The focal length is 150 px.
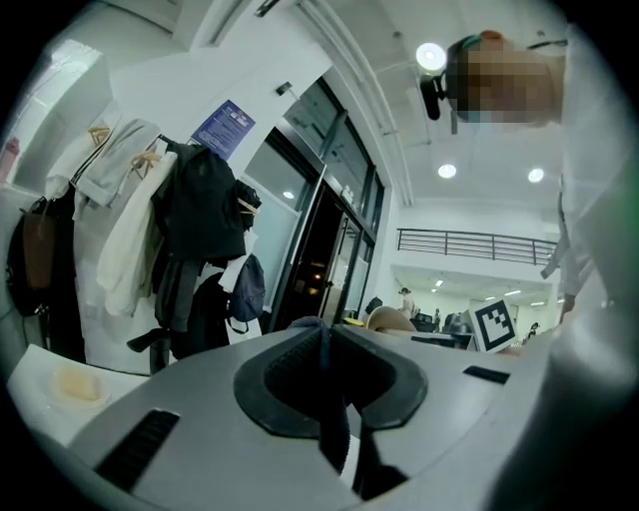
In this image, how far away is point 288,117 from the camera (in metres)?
1.638

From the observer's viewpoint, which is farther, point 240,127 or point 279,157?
point 279,157

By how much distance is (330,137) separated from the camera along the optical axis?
2.286 m

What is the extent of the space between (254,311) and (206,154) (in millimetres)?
852

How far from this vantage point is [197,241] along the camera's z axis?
48.3 cm

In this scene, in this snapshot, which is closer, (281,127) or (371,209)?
(281,127)

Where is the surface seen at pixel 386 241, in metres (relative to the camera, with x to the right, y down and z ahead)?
(1.808, -0.341, 4.064)

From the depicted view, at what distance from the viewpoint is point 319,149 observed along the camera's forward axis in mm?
2235

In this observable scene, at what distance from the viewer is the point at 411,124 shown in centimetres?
265.5

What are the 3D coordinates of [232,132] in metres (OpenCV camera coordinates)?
(-0.654, -0.874, 0.816)

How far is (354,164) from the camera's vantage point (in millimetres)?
3153

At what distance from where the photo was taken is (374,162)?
12.140 ft

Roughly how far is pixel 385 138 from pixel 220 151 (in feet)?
12.778

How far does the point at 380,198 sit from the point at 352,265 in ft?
8.713

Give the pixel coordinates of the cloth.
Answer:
(331, 403)

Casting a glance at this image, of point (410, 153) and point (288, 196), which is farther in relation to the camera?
point (410, 153)

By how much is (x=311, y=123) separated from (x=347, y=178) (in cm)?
129.2

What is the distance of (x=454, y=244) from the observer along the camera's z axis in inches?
153.30
